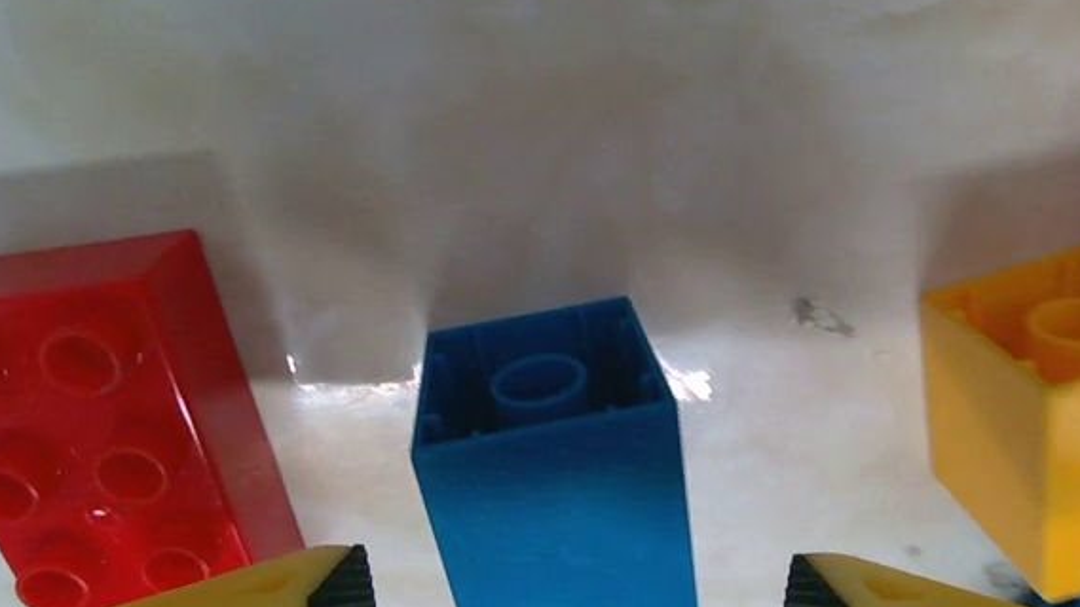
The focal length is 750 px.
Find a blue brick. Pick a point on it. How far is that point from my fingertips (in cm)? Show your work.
Where the fingertips would meet: at (580, 585), depth ~ 9.4 cm
Blue brick: at (549, 478), depth ~ 8.9 cm
Forward = object depth - fingertip depth = 8.9 - 9.4 = -0.5 cm
Right of the fingertips ~ -0.4 cm
Down from the fingertips ~ -1.5 cm
Distance = sqrt(forward**2 + right**2 + down**2) = sqrt((-0.5)**2 + (-0.4)**2 + (-1.5)**2) = 1.6 cm
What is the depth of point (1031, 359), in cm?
10.6
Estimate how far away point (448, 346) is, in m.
0.11
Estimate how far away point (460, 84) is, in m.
0.10
